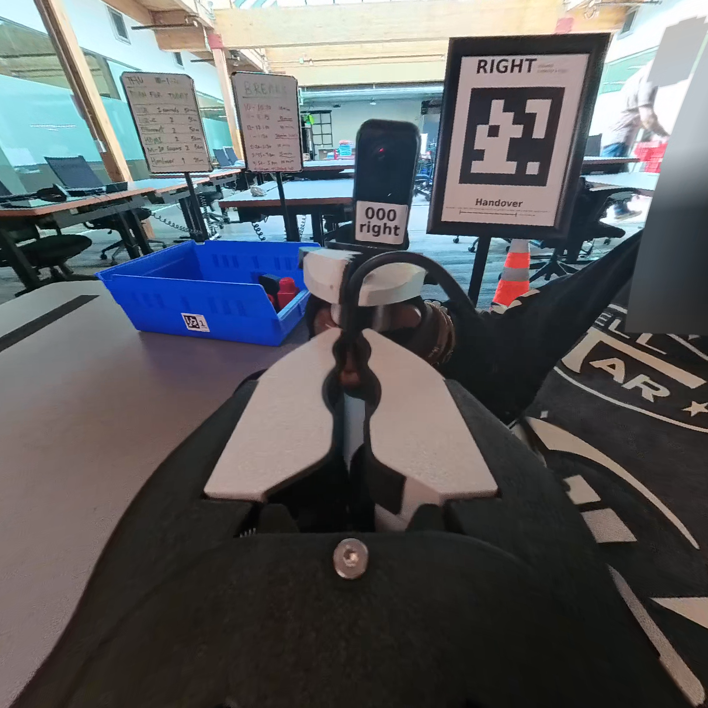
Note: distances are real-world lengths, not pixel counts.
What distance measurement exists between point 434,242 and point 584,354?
3.57 meters

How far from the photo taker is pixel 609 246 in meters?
2.85

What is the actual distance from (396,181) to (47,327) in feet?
2.18

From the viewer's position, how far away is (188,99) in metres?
1.18

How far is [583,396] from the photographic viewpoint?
0.740ft

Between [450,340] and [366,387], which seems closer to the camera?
[366,387]

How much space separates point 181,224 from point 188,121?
4.24m

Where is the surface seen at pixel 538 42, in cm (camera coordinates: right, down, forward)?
(29.9, -50.5, 48.2)

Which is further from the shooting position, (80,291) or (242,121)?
(242,121)

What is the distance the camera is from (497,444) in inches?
2.89

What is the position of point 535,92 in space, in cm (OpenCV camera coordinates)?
(30.4, -43.8, 49.8)

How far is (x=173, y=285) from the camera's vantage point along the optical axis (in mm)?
415

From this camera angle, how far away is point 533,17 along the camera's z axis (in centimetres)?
451.6

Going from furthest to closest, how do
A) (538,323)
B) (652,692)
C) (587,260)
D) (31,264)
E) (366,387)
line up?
(587,260)
(31,264)
(538,323)
(366,387)
(652,692)

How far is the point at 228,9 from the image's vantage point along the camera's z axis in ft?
15.74

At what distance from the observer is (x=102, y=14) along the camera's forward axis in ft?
14.50

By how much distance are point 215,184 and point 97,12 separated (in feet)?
11.09
